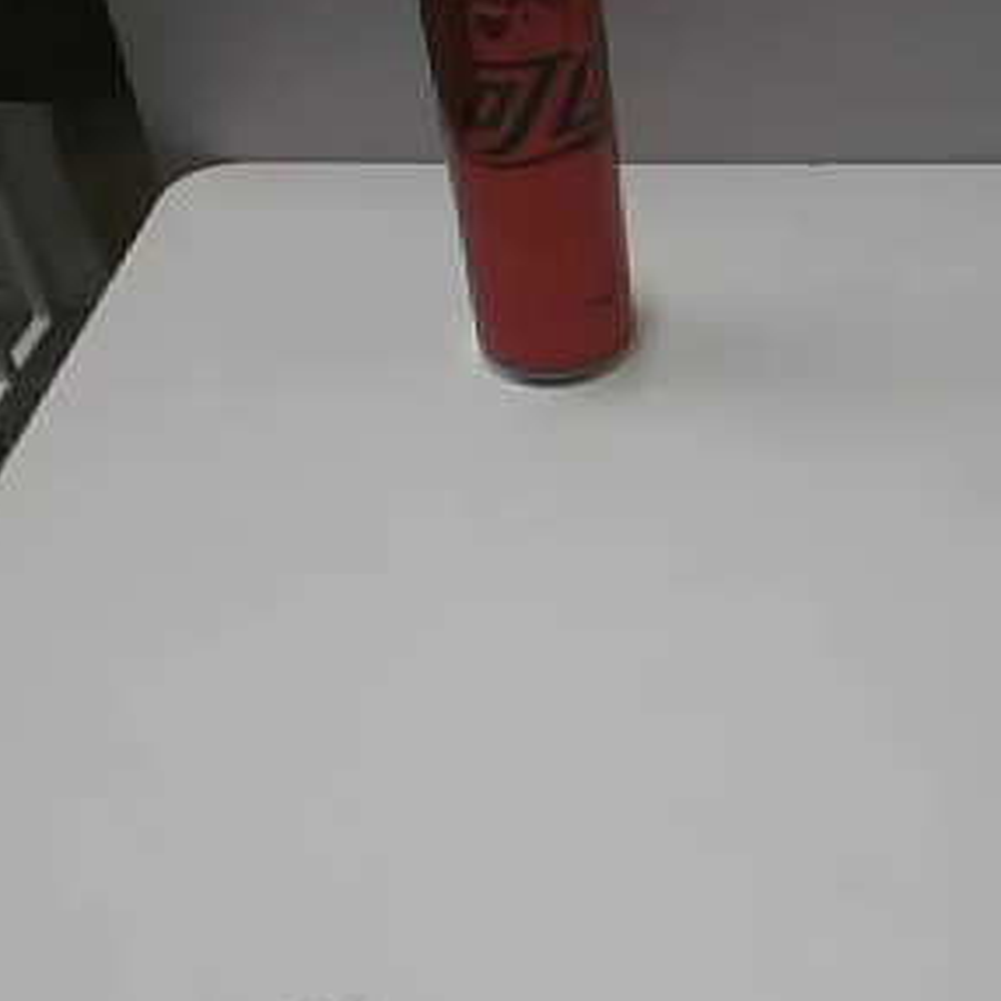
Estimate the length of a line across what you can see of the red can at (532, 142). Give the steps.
True size: about 5.3 cm
Endpoints: (451, 151), (614, 133)
Size in the image = sqrt((614 - 451)^2 + (151 - 133)^2) = 164 px
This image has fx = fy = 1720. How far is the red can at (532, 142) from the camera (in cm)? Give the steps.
Distance = focal length * true size / size in the image = 1720 * 5.3 / 164 = 55.6 cm
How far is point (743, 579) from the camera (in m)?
0.526
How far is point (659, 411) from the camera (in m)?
0.587
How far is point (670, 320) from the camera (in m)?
0.624
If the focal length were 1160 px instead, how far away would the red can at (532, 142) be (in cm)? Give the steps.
Distance = focal length * true size / size in the image = 1160 * 5.3 / 164 = 37.5 cm
